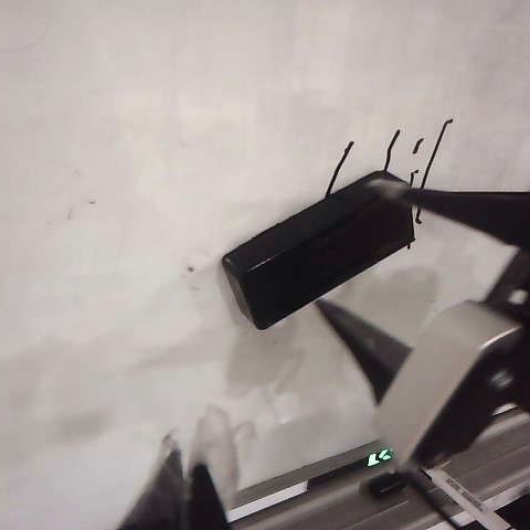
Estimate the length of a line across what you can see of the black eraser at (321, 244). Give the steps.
Actual size ≈ 5.4 cm
Edge pixels: (302, 211), (344, 282)
Size in the image = sqrt((344 - 302)^2 + (282 - 211)^2) = 82 px
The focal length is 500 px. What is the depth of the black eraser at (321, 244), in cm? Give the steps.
Distance = focal length * actual size / size in the image = 500 * 5.4 / 82 = 32.9 cm
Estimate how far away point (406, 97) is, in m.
0.325
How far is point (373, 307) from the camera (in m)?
0.397
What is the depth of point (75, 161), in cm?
25.1
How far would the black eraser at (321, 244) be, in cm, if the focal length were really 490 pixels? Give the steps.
Distance = focal length * actual size / size in the image = 490 * 5.4 / 82 = 32.3 cm
